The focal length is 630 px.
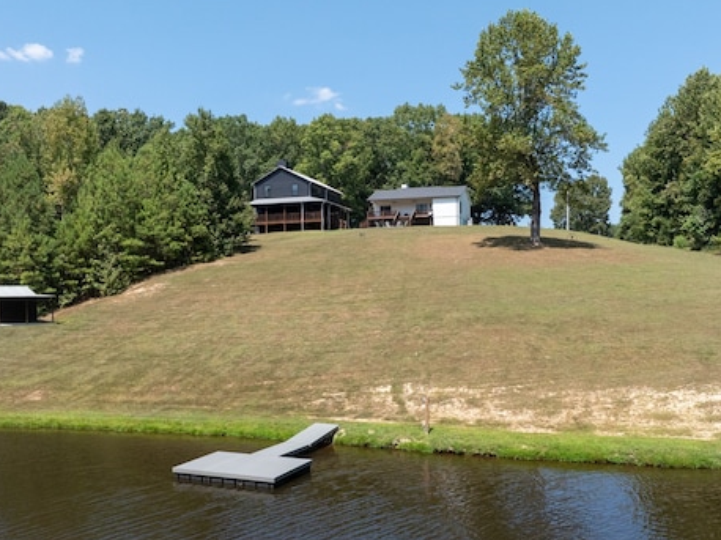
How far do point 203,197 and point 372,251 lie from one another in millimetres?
19156

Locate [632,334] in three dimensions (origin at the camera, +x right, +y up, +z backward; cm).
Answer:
(1570, -374, -3584)

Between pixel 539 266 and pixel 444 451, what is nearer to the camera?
pixel 444 451

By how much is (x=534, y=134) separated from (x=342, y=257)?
22584mm

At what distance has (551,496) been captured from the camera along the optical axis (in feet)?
61.4

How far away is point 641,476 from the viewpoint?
20.9 m

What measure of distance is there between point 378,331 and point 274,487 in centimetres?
2126

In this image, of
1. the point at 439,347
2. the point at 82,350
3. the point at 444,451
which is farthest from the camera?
the point at 82,350

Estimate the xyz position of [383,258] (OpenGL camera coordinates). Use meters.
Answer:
(2.33, 1.04, -63.68)

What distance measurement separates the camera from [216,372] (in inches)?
1450

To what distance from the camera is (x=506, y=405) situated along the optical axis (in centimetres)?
2875

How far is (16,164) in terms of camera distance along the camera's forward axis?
70554mm

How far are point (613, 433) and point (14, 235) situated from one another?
5611 centimetres

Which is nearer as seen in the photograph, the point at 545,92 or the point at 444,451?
the point at 444,451

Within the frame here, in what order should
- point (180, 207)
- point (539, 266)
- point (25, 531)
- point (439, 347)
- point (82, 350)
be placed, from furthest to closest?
point (180, 207) > point (539, 266) > point (82, 350) > point (439, 347) > point (25, 531)

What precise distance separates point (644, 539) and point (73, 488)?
17.3 m

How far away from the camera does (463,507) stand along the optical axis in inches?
704

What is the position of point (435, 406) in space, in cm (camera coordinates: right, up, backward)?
(356, -652, -2956)

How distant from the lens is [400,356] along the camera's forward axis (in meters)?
35.9

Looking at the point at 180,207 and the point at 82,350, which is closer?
the point at 82,350

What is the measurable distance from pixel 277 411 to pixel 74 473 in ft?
34.8

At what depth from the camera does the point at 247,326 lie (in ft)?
146

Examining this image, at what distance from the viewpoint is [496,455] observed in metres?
23.7
